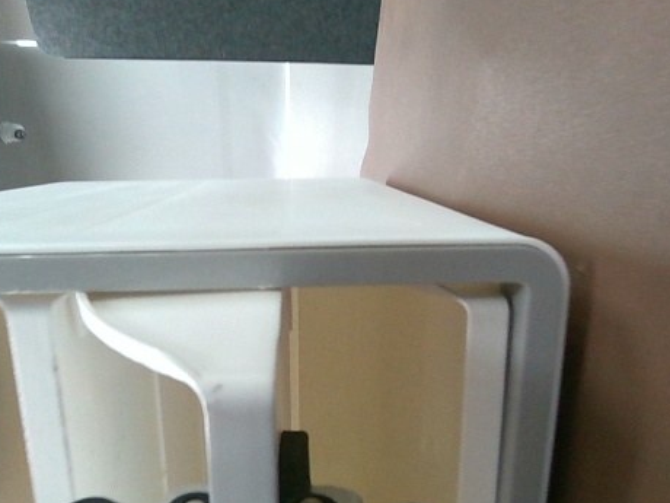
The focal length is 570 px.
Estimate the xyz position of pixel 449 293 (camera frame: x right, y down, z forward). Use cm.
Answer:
(3.4, 1.3, 16.8)

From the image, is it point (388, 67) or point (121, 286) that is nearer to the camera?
point (121, 286)

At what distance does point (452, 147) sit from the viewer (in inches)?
11.78

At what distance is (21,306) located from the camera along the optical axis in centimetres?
15.5

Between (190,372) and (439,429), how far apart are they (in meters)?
0.116

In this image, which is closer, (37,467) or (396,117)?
(37,467)

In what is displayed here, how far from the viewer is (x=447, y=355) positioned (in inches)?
7.40

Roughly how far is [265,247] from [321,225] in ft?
0.123

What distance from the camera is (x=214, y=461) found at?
0.104 metres

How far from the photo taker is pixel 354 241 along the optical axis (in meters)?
0.155

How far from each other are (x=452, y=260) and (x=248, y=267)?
0.055m

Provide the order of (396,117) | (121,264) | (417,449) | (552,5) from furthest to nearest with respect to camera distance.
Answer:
1. (396,117)
2. (417,449)
3. (552,5)
4. (121,264)

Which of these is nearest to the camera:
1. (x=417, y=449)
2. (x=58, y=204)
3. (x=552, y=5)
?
(x=552, y=5)

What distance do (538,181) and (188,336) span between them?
131 millimetres

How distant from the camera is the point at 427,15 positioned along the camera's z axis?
0.356 metres

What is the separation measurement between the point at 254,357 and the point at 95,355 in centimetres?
9.8

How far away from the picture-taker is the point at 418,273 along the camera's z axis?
0.155 metres

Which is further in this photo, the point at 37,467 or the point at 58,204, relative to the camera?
the point at 58,204

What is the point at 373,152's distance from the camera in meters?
0.559

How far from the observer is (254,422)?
0.106 meters

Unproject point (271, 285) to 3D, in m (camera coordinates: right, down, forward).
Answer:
(-0.017, 0.009, 0.151)

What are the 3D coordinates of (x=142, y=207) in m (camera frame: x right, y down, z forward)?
(-0.085, -0.019, 0.246)

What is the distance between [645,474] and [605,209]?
0.068 metres
